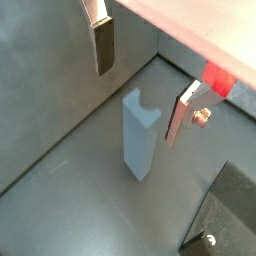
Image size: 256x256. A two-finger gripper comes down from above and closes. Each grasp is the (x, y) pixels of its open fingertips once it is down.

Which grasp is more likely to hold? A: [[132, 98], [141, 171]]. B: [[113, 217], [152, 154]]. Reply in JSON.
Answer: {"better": "A", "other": "finger_hits_object"}

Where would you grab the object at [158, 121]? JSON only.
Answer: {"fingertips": [[116, 116], [165, 146]]}

